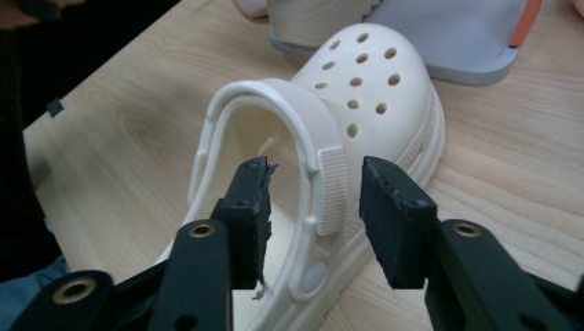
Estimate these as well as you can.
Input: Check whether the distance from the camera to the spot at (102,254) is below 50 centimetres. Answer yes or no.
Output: yes
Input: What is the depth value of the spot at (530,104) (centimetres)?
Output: ~20.5 centimetres
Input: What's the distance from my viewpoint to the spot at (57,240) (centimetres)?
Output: ~28.4 centimetres
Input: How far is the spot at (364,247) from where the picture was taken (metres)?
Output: ~0.173 metres
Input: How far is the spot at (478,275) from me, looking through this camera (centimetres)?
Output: ~5.5 centimetres
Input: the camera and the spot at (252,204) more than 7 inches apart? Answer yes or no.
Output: no
